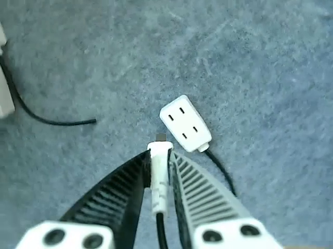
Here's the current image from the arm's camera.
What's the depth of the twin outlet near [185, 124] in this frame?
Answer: 216 millimetres.
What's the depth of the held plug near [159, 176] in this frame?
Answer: 133 millimetres.
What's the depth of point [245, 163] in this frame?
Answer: 238 millimetres.
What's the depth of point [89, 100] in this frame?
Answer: 241 millimetres.
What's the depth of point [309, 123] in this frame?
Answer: 222 millimetres.
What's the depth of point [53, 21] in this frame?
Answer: 227 millimetres.
